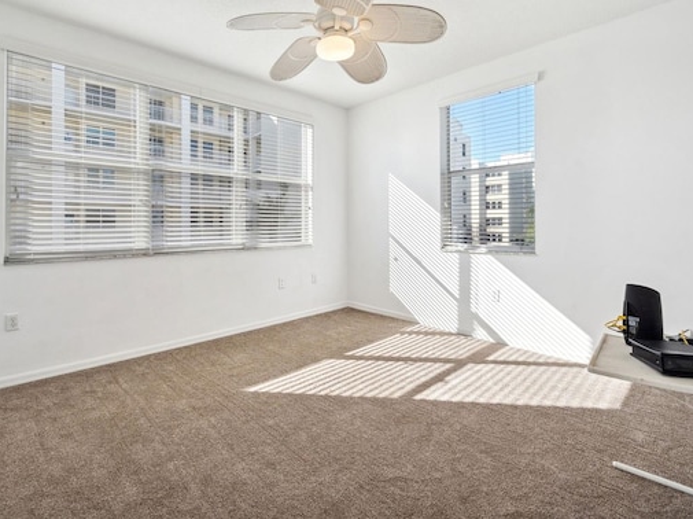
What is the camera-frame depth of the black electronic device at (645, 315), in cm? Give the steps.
Edge pixels: (642, 285), (642, 340)
Actual span across the view: about 23.3 cm
Span in the image = 340 - 285 = 55 px
Focal length: about 400 px
Depth = focal length * actual span / span in the image = 400 * 23.3 / 55 = 169.5 cm
